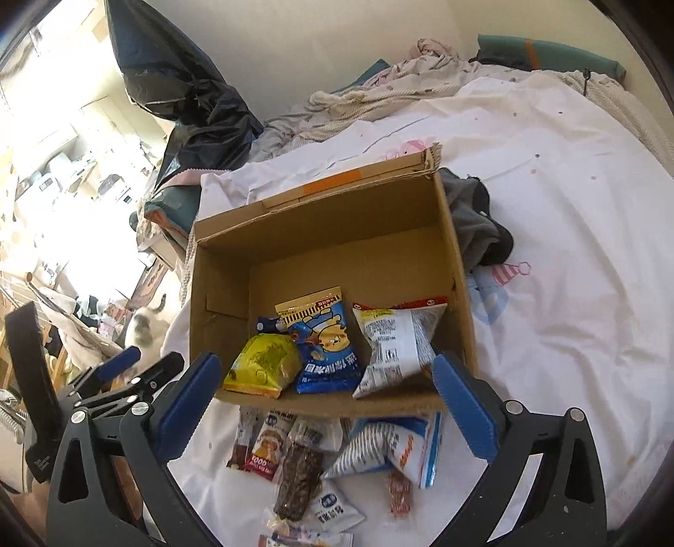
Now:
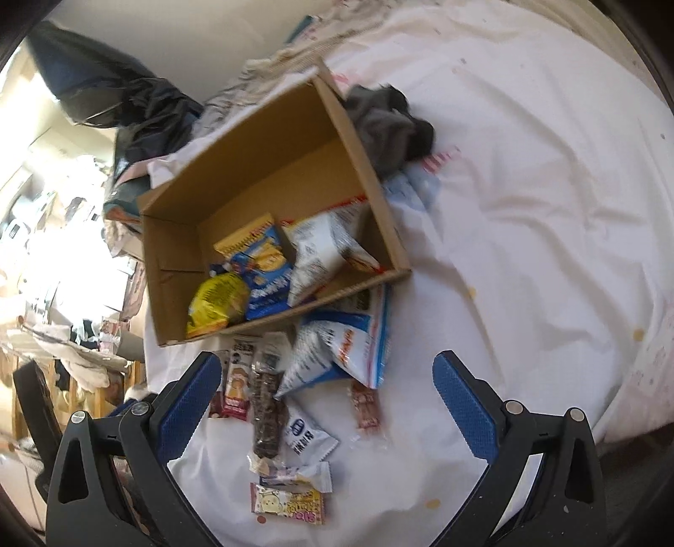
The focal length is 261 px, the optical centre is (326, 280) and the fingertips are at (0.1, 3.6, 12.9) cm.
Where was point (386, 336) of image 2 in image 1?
[438, 441]
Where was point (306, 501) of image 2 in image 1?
out of view
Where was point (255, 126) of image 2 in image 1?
[353, 197]
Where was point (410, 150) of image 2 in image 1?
[486, 255]
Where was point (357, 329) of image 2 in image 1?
[416, 434]
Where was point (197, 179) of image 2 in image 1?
[269, 228]
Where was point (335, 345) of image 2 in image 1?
[398, 449]
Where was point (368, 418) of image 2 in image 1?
[401, 505]
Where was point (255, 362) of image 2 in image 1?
[295, 433]
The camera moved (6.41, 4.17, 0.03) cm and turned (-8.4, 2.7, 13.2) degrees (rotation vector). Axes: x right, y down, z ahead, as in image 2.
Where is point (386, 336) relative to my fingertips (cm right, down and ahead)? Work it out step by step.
Same point in image 1: (438, 441)
Lens distortion: too large to triangulate
Depth ≈ 19.2 cm
Right of the camera ≈ 4.6 cm
Down from the camera ≈ 4.3 cm
From the fingertips = (right, down, depth) - fingertips = (4.6, 4.3, 19.2) - (0.1, 3.6, 12.9) = (4.5, 0.7, 6.3) cm
Would closing now pinch that exact spot? no
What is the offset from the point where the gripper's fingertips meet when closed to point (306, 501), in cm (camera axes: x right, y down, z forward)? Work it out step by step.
Same point in image 1: out of view, so can't triangulate
Depth ≈ 16.5 cm
Right of the camera ≈ -1.8 cm
Down from the camera ≈ 19.4 cm
From the fingertips = (right, down, depth) - fingertips = (-1.8, 19.4, 16.5) - (0.1, 3.6, 12.9) = (-1.9, 15.8, 3.6) cm
Would closing now pinch that exact spot? no
